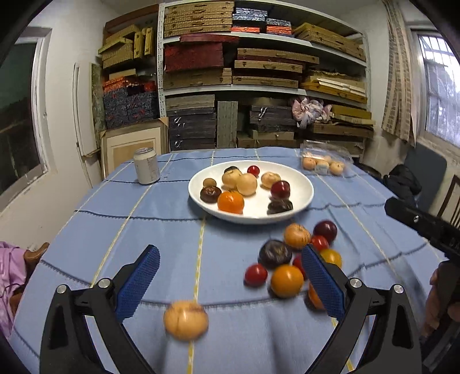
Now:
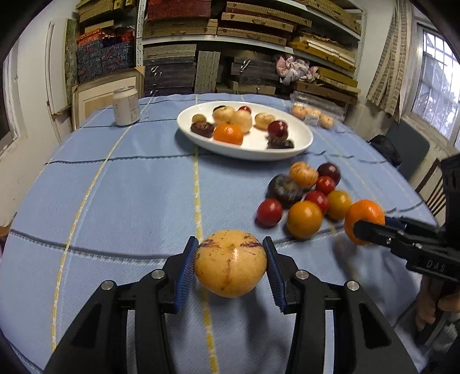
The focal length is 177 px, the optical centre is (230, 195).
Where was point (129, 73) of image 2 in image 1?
[154, 124]
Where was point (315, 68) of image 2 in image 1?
[329, 107]
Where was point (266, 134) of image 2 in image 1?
[270, 194]
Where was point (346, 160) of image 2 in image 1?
[351, 209]
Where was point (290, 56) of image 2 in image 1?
[304, 98]
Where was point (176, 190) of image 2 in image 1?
[183, 252]
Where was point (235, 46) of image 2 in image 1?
[251, 93]
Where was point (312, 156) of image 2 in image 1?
[314, 212]
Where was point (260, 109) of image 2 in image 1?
[268, 167]
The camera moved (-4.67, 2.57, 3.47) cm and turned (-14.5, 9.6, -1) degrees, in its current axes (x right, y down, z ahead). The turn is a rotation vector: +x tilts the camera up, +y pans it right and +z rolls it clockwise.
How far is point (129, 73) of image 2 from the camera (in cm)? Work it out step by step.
Match in image 1: (154, 124)
Lens distortion: too large to triangulate
Estimated depth ~ 88.0 cm
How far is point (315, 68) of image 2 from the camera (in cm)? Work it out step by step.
Match in image 1: (329, 107)
Lens distortion: too large to triangulate
Estimated depth ~ 106.7 cm
